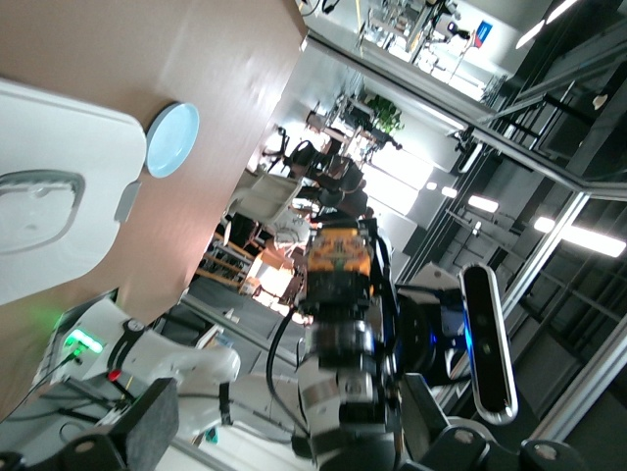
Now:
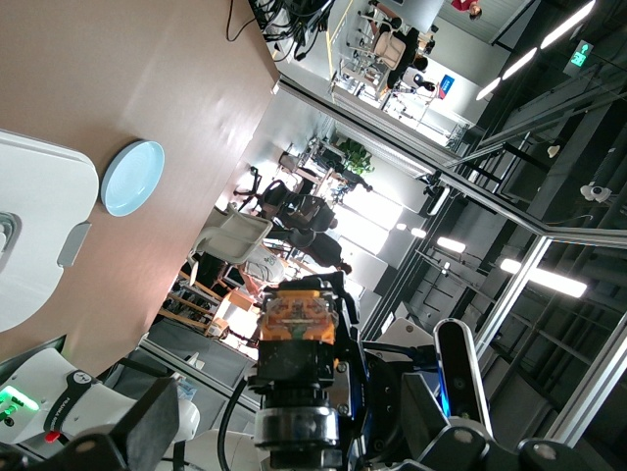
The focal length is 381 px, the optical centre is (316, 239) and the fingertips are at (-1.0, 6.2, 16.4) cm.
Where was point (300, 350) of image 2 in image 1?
[342, 279]
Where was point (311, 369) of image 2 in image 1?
[350, 293]
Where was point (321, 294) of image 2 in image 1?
[359, 233]
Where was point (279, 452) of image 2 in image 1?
[326, 357]
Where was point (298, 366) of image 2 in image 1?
[340, 291]
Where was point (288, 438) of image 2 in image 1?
[333, 346]
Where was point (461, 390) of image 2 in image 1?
[484, 326]
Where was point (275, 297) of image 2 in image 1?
[319, 236]
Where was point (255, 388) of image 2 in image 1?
[304, 309]
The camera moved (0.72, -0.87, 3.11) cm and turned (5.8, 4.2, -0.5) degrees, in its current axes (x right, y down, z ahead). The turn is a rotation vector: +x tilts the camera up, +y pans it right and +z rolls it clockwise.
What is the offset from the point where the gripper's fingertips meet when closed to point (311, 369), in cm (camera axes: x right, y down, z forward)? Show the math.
In image 1: (350, 293)
Lens distortion: small
Without the rotation = (350, 293) rotated by (-5.8, -4.2, 0.5) degrees = (322, 333)
Parallax in y = 333 - 369 = -36 px
Pixels from centre = 333 - 239 = 94 px
Depth = (focal length * move down - pixels from centre * move ahead) / parallax = (381 * (-0.87) - 94 * 3.11) / (-36) = (-331.47 - 292.34) / (-36) = -623.81 / (-36) = 17.3 cm
Right of the camera = (x - centre x) * depth / focal length = (311 - 316) * 17.3 / 381 = -0.2 cm
Down from the camera = (y - centre y) * depth / focal length = (369 - 239) * 17.3 / 381 = 5.9 cm
Offset = (right, down, depth) - fingertips = (-0.2, 5.9, 17.3) - (-1.0, 6.2, 16.4) = (0.8, -0.3, 0.9) cm
Between the fingers? maybe
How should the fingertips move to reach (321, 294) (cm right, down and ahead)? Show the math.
In image 1: (359, 233)
Lens distortion: small
Without the rotation = (359, 233) rotated by (-5.8, -4.2, 0.5) degrees = (331, 272)
Parallax in y = 272 - 294 = -22 px
Pixels from centre = 272 - 239 = 33 px
Depth = (focal length * move down - pixels from centre * move ahead) / parallax = (381 * (-0.87) - 33 * 3.11) / (-22) = (-331.47 - 102.63) / (-22) = -434.1 / (-22) = 19.7 cm
Right of the camera = (x - centre x) * depth / focal length = (321 - 316) * 19.7 / 381 = 0.3 cm
Down from the camera = (y - centre y) * depth / focal length = (294 - 239) * 19.7 / 381 = 2.8 cm
Offset = (right, down, depth) - fingertips = (0.3, 2.8, 19.7) - (-1.0, 6.2, 16.4) = (1.3, -3.4, 3.3) cm
Between the fingers? no
